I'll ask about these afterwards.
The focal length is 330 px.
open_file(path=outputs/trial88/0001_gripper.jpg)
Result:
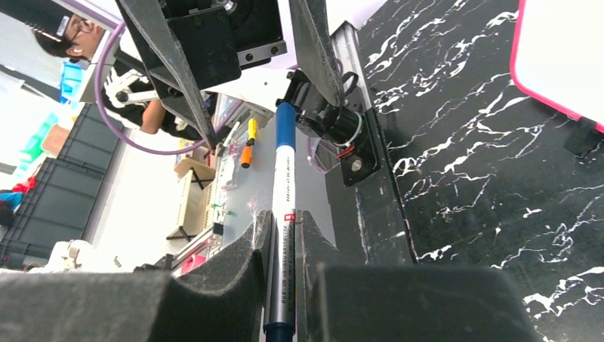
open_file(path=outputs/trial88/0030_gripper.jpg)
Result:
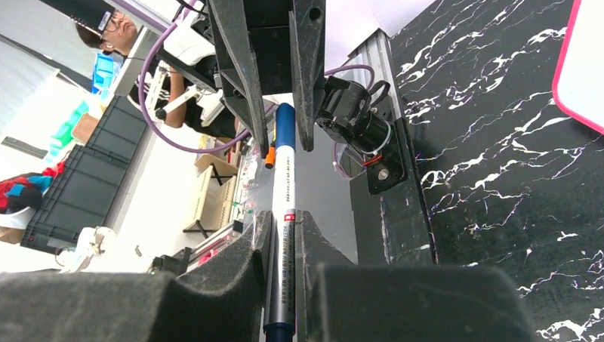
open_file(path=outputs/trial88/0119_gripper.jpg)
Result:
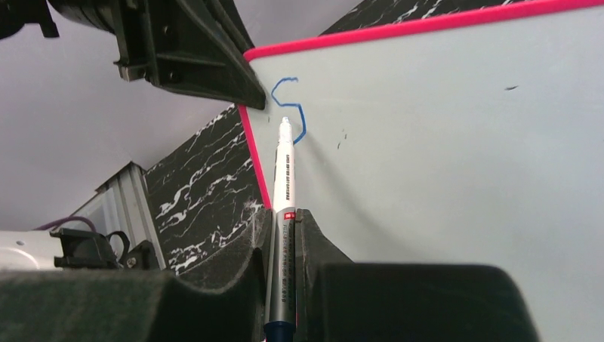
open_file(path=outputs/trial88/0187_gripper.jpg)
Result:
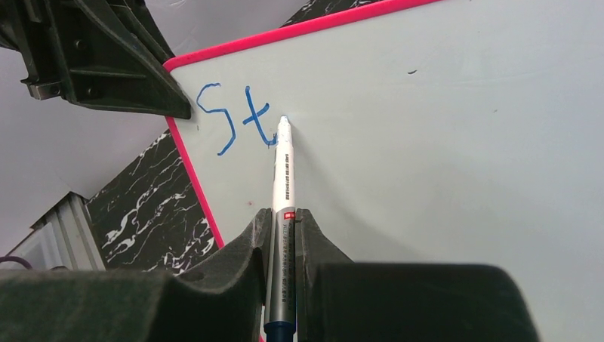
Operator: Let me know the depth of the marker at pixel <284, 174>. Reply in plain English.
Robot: I'd say 0.150m.
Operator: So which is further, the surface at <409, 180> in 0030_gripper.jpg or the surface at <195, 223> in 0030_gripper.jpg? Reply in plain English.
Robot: the surface at <195, 223> in 0030_gripper.jpg
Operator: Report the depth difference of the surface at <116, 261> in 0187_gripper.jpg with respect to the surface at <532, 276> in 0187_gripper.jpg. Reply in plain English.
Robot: Approximately 0.297m.
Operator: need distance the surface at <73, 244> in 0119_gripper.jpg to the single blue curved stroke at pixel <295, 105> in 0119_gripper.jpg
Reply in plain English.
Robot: 0.323m or so.
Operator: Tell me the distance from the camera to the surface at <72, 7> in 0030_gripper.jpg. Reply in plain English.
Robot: The camera is 0.777m from the surface at <72, 7> in 0030_gripper.jpg.
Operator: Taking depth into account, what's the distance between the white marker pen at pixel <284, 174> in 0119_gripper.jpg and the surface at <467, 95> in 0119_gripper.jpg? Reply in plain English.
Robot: Best guess: 0.095m.
